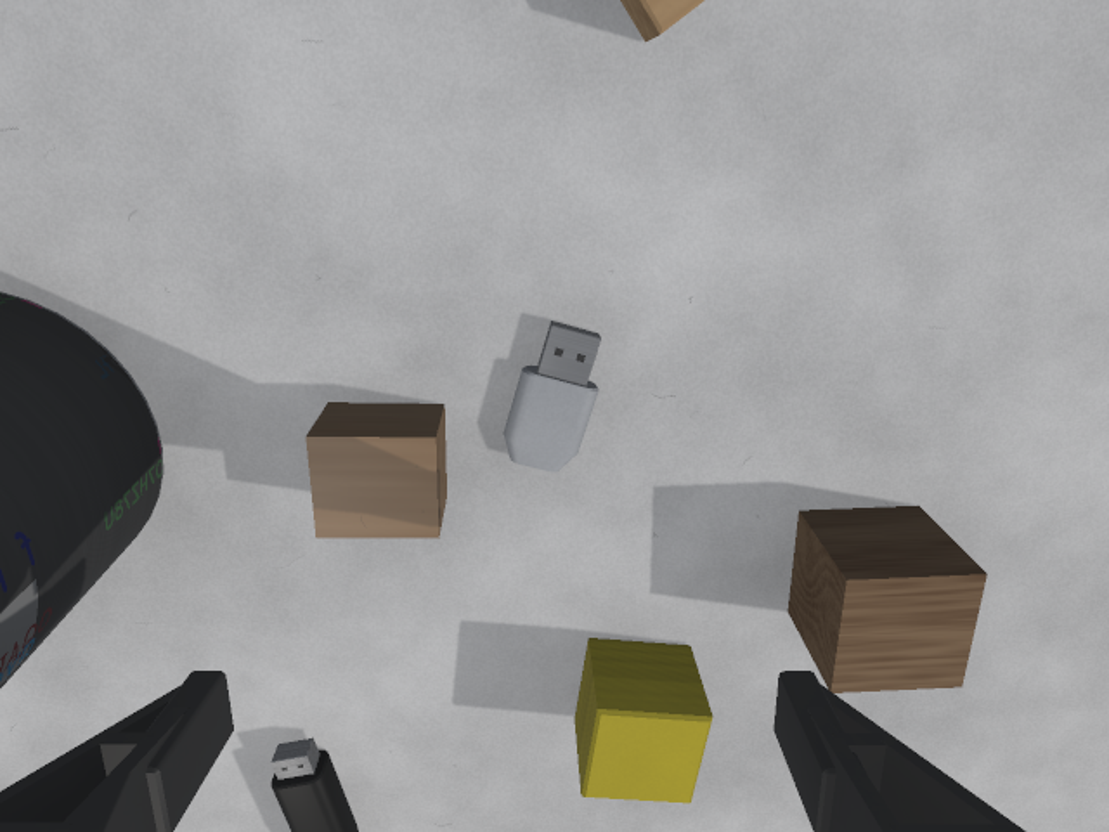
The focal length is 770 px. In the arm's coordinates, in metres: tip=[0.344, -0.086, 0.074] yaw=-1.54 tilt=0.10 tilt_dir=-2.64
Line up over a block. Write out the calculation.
Block: pixel (378, 470)
Spot straight below the gripper: (508, 507)
Offset right in the image ≈ -0.028 m
Offset up in the image ≈ 0.022 m
Image right, in the arm's axes = (cos(yaw), sin(yaw)) = (cos(-1.54), sin(-1.54)) = (0.031, -1.000)
Image up, in the arm's axes = (-sin(yaw), cos(yaw)) = (1.000, 0.031)
Move = offset right × image right + offset up × image up = -0.028 × (0.031, -1.000) + 0.022 × (1.000, 0.031) = (0.021, 0.029) m
Goal = tip + move = (0.344, -0.086) + (0.021, 0.029) = (0.365, -0.057) m
Length of the move = √(0.021² + 0.029²) = 0.036 m
Lined up before the move (within 0.02 m)? 0.036 ≥ 0.02, so no
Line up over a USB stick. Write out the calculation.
USB stick: pixel (553, 401)
Spot straight below the gripper: (508, 507)
Offset right in the image ≈ 0.011 m
Offset up in the image ≈ 0.032 m
Image right, in the arm's axes = (cos(yaw), sin(yaw)) = (cos(-1.54), sin(-1.54)) = (0.031, -1.000)
Image up, in the arm's axes = (-sin(yaw), cos(yaw)) = (1.000, 0.031)
Move = offset right × image right + offset up × image up = 0.011 × (0.031, -1.000) + 0.032 × (1.000, 0.031) = (0.032, -0.010) m
Goal = tip + move = (0.344, -0.086) + (0.032, -0.010) = (0.376, -0.096) m
Length of the move = √(0.032² + (-0.010)²) = 0.034 m
Lined up before the move (within 0.02 m)? 0.034 ≥ 0.02, so no
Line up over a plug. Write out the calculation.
Plug: pixel (311, 789)
Spot straight below the gripper: (508, 507)
Offset right in the image ≈ -0.057 m
Offset up in the image ≈ -0.080 m
Image right, in the arm's axes = (cos(yaw), sin(yaw)) = (cos(-1.54), sin(-1.54)) = (0.031, -1.000)
Image up, in the arm's axes = (-sin(yaw), cos(yaw)) = (1.000, 0.031)
Move = offset right × image right + offset up × image up = -0.057 × (0.031, -1.000) + (-0.080) × (1.000, 0.031) = (-0.082, 0.055) m
Goal = tip + move = (0.344, -0.086) + (-0.082, 0.055) = (0.262, -0.031) m
Length of the move = √((-0.082)² + 0.055²) = 0.099 m
Lined up before the move (within 0.02 m)? 0.099 ≥ 0.02, so no
